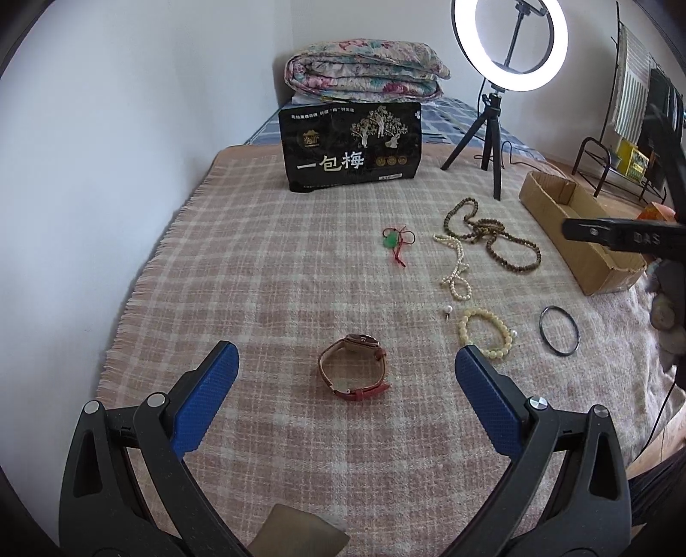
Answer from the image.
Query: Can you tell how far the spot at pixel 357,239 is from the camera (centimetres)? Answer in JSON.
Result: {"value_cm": 34.5}
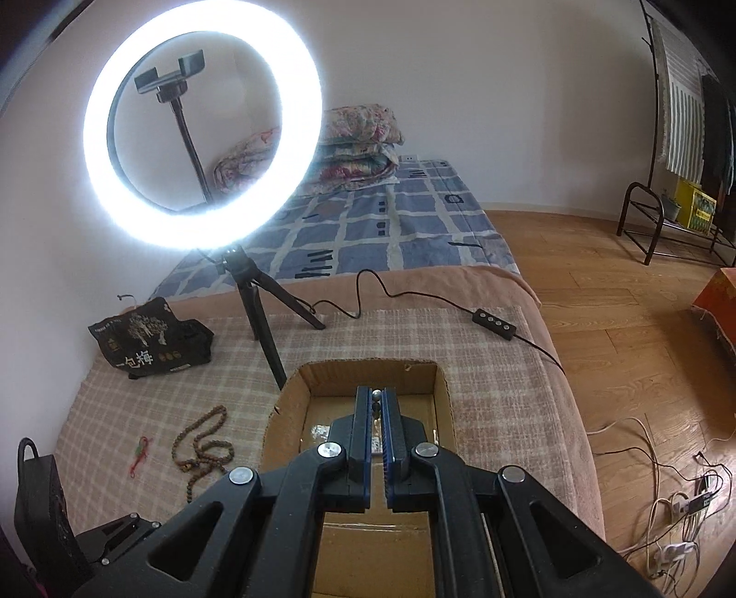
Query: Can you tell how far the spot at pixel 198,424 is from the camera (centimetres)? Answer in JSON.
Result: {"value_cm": 33.4}
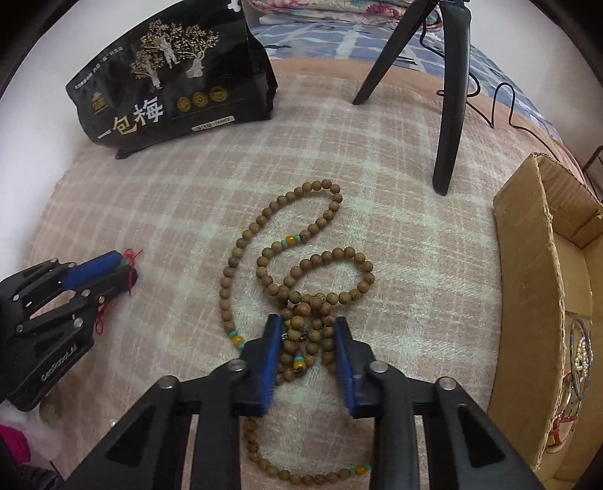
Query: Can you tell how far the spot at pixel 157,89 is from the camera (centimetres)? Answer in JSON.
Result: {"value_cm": 14.4}
